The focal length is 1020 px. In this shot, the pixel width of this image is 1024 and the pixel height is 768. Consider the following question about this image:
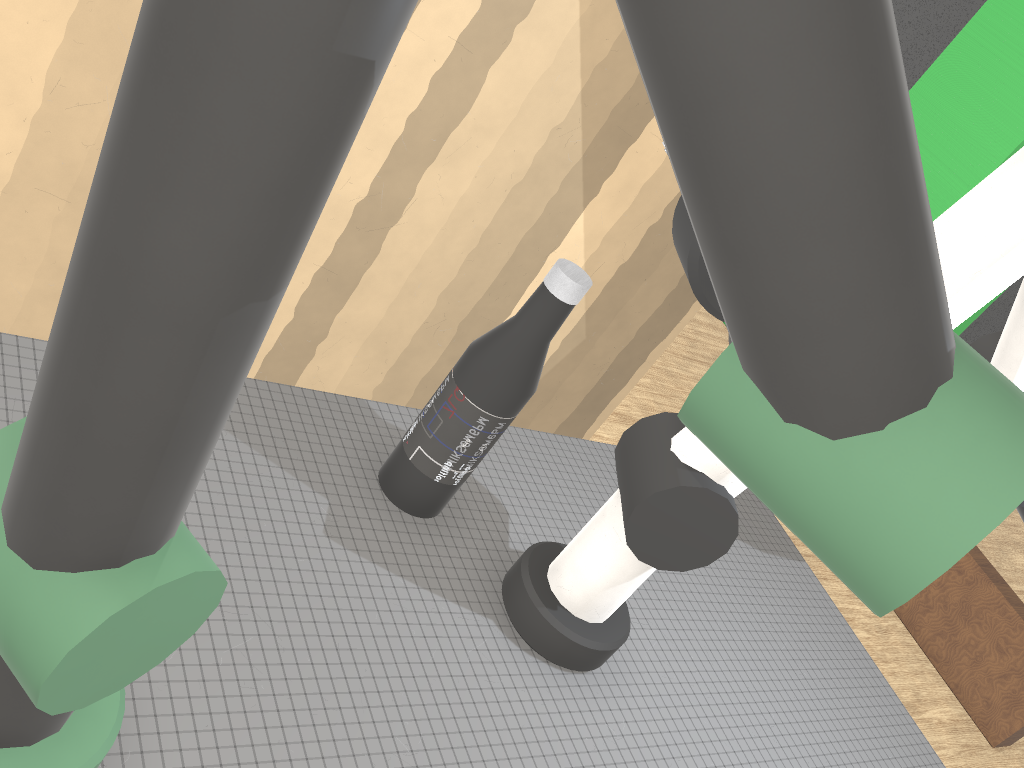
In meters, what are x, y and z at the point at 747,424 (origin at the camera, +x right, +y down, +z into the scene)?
(0.077, 0.013, 0.333)

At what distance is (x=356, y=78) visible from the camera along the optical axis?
27.3 centimetres

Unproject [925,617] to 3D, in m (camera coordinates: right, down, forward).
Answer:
(1.036, 0.585, 2.563)

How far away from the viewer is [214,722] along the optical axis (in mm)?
567

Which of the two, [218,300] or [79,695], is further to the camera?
[79,695]

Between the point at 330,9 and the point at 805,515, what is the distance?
21.1 cm

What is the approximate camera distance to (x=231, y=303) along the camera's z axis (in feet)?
1.03

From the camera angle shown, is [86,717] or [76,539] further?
[86,717]

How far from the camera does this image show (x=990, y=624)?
96.05 inches

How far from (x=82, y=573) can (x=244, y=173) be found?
0.19 meters

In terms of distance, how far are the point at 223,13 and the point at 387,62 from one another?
0.05 metres

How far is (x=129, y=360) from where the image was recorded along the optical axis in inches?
12.68

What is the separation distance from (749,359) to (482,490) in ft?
1.88

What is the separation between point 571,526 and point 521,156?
377mm

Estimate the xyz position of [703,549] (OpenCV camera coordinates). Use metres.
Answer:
(0.132, 0.114, 0.707)

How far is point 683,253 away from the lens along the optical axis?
49.3 centimetres

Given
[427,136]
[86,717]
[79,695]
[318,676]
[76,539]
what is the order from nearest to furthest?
1. [76,539]
2. [79,695]
3. [86,717]
4. [318,676]
5. [427,136]

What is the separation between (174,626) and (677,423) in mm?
404

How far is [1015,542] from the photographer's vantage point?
141.07 inches

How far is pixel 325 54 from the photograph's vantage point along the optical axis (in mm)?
260

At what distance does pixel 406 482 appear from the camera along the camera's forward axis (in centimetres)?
78.4

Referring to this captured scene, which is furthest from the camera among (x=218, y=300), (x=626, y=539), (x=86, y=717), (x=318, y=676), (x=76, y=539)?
(x=626, y=539)

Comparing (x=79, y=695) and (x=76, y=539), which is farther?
(x=79, y=695)
